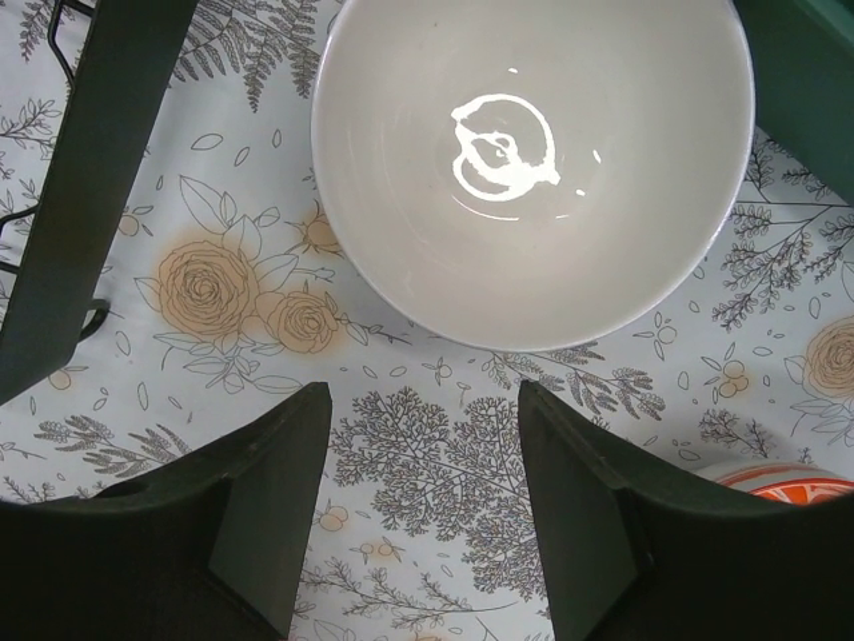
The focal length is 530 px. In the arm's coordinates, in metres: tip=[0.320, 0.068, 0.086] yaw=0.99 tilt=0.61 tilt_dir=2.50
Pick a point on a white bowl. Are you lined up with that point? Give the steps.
White bowl: at (531, 160)
Where the gripper would land if lowered vertically: (417, 325)
Error right in the image ≈ 0.042 m
Error up in the image ≈ 0.066 m
Image right, in the arm's axes = (cos(yaw), sin(yaw)) = (cos(0.99), sin(0.99)) = (0.549, 0.836)
Image up, in the arm's axes = (-sin(yaw), cos(yaw)) = (-0.836, 0.549)
Move = error right × image right + error up × image up = 0.042 × (0.549, 0.836) + 0.066 × (-0.836, 0.549) = (-0.032, 0.071) m
New position = tip + move = (0.320, 0.068) + (-0.032, 0.071) = (0.288, 0.139) m
Length of the move = √((-0.032)² + 0.071²) = 0.078 m
Lined up (within 0.02 m)? 0.078 ≥ 0.02, so no
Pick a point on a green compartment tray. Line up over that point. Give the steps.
Green compartment tray: at (802, 39)
Where the gripper would land if lowered vertically: (417, 325)
Error right in the image ≈ 0.094 m
Error up in the image ≈ 0.093 m
Image right, in the arm's axes = (cos(yaw), sin(yaw)) = (cos(0.99), sin(0.99)) = (0.549, 0.836)
Image up, in the arm's axes = (-sin(yaw), cos(yaw)) = (-0.836, 0.549)
Move = error right × image right + error up × image up = 0.094 × (0.549, 0.836) + 0.093 × (-0.836, 0.549) = (-0.026, 0.130) m
New position = tip + move = (0.320, 0.068) + (-0.026, 0.130) = (0.294, 0.198) m
Length of the move = √((-0.026)² + 0.130²) = 0.133 m
Lined up before moving (within 0.02 m)? 0.133 ≥ 0.02, so no
